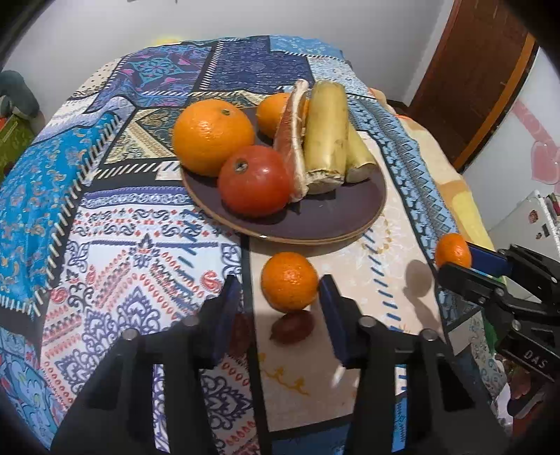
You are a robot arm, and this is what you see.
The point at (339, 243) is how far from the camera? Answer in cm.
16.4 cm
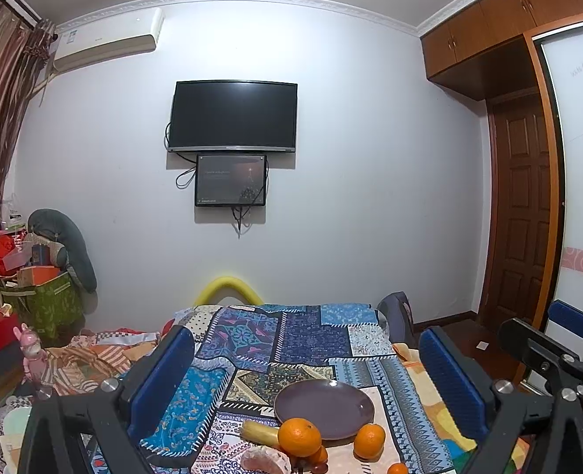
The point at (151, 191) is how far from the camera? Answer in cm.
141.4 cm
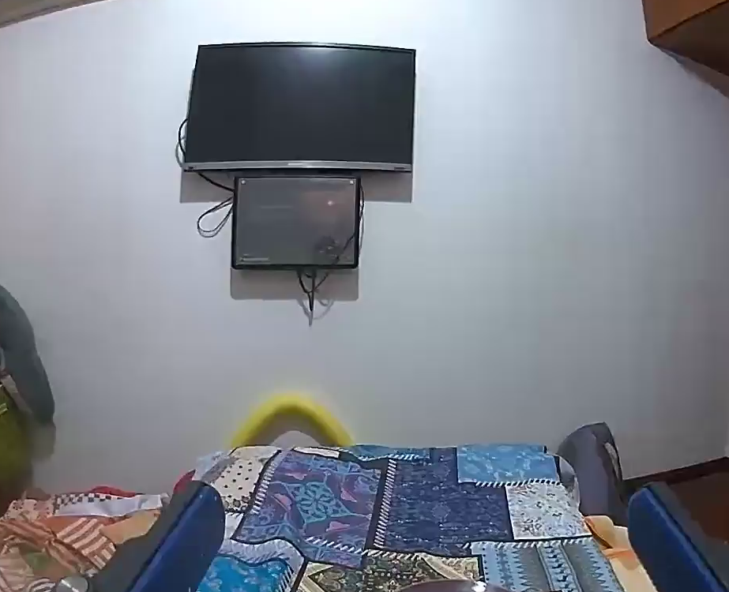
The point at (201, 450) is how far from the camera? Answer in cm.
154.0 cm
